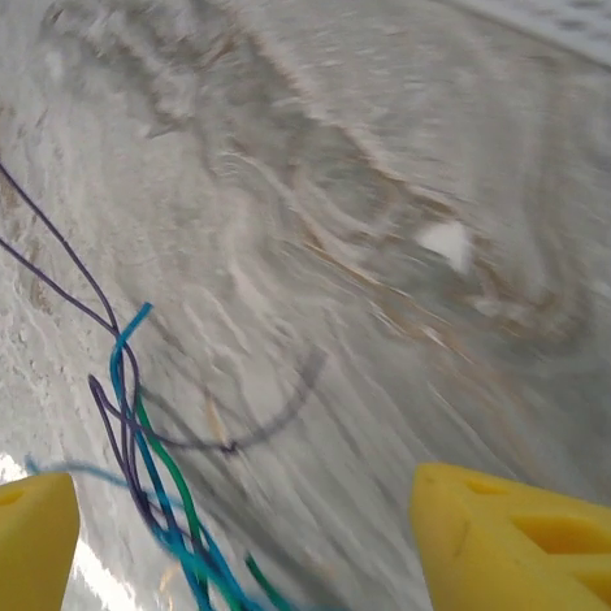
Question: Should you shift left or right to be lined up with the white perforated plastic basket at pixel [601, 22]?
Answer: Right.

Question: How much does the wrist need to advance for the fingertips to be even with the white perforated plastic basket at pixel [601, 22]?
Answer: 16.3 cm.

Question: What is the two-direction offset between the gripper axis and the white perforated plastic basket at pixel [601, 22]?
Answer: Right by 14.7 cm, up by 8.6 cm.

